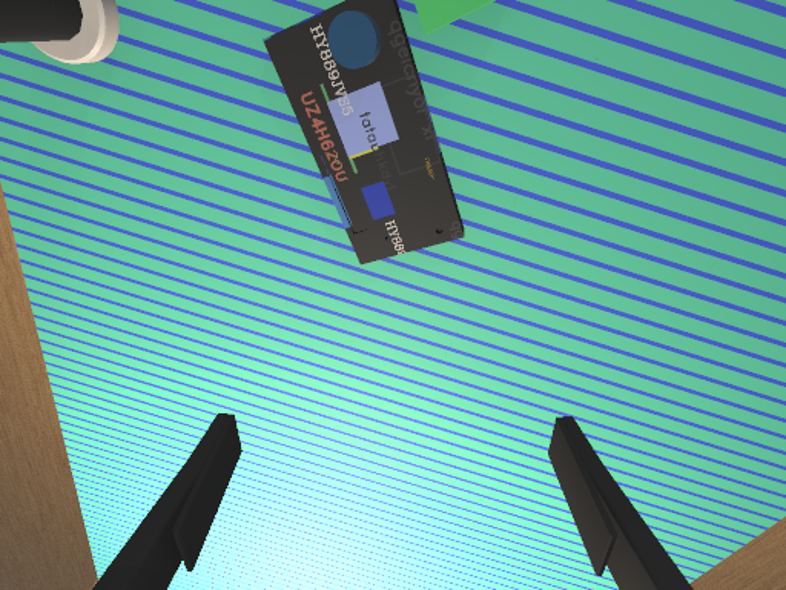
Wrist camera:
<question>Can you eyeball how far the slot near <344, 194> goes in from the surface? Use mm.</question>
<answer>4</answer>
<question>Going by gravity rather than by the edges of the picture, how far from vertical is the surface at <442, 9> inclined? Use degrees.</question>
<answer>90</answer>
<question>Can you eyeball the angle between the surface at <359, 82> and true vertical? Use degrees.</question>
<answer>90</answer>
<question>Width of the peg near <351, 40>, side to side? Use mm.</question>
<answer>37</answer>
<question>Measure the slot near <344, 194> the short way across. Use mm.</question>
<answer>15</answer>
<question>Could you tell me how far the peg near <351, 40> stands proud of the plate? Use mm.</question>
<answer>22</answer>
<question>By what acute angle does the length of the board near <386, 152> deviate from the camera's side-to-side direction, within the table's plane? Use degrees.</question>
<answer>70</answer>
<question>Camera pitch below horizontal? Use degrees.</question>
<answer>57</answer>
